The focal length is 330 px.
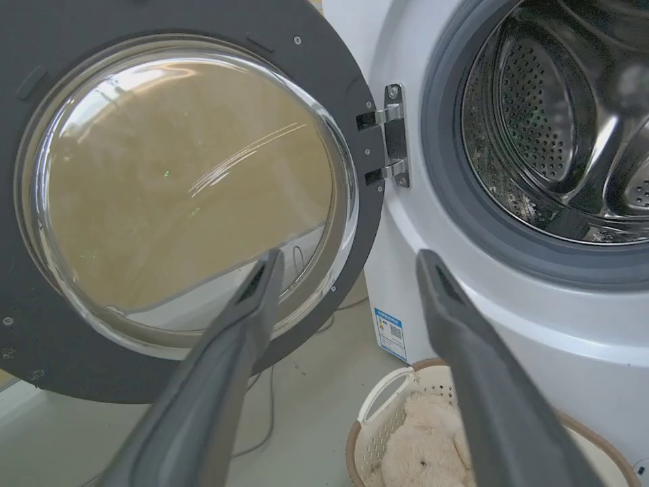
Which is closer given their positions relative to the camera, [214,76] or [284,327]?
[214,76]

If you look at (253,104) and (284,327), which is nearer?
(253,104)

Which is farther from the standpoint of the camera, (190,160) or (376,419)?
(376,419)

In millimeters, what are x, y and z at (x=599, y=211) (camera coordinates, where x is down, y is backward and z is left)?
(-64, -614, -550)

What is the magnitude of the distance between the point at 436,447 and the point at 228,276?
1.101ft

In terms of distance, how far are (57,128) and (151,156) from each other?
7.7cm

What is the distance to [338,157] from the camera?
0.41 m

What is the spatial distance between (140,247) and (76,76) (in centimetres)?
16.3

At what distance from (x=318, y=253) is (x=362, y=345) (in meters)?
0.42

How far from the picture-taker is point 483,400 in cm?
6.4

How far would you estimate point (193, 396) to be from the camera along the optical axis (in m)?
0.06

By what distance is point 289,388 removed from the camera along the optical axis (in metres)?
0.72

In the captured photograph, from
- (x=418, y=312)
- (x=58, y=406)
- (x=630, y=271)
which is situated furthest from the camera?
(x=58, y=406)

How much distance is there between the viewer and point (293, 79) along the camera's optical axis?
1.177 feet

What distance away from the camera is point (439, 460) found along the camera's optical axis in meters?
0.39

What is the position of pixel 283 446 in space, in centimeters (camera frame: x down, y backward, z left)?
(37.2, -60.4, 7.5)

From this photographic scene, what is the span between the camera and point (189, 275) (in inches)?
14.65

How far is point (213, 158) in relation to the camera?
34.8 cm

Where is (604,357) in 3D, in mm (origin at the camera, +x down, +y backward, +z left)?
(128, -342, -314)

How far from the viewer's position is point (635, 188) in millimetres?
550

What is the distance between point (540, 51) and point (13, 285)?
2.796 feet

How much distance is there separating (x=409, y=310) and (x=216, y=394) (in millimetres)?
547

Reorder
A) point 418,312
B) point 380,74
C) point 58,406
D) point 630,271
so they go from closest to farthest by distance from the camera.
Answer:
point 630,271 < point 380,74 < point 418,312 < point 58,406
